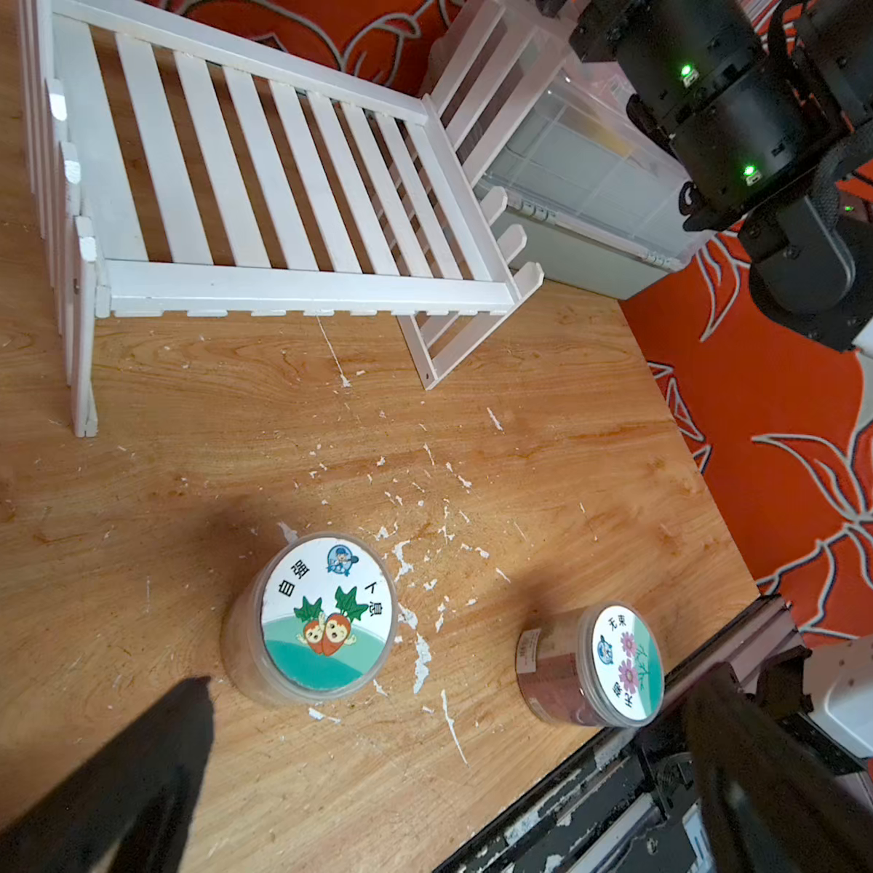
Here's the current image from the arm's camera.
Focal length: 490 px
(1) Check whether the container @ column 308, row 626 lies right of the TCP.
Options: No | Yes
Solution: No
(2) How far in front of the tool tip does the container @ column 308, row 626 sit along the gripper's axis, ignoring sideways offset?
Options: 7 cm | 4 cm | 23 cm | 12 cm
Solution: 12 cm
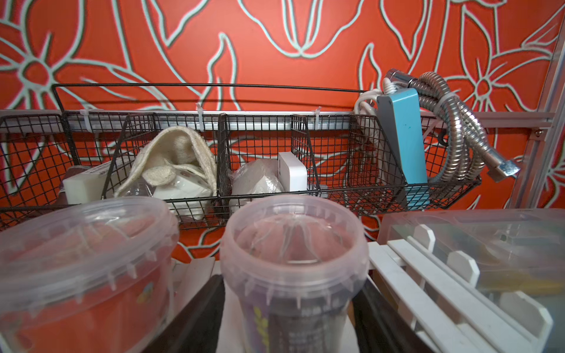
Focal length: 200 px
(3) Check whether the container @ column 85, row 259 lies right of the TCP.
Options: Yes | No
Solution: No
